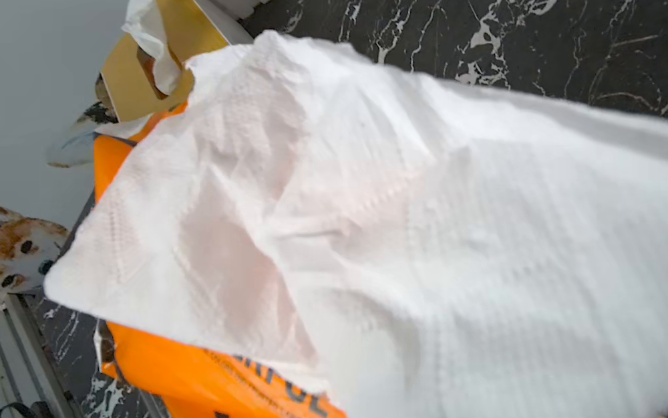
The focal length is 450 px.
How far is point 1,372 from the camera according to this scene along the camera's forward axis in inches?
27.70

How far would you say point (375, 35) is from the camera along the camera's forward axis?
1.366ft

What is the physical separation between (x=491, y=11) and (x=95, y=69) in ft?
1.954

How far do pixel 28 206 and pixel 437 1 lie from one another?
638 mm

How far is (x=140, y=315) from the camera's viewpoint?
0.379 feet

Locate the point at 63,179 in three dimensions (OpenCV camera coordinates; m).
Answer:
(-0.377, -0.048, 0.742)

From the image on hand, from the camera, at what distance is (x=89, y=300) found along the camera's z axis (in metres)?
0.127

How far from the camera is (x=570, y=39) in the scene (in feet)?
0.935

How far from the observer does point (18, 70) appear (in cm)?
66.3

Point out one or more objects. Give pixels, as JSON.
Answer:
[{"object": "white sheet", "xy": [430, 219]}]

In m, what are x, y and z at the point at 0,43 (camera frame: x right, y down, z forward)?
(-0.409, -0.201, 0.640)

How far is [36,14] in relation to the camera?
2.123ft

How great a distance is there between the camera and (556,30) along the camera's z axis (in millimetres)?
293
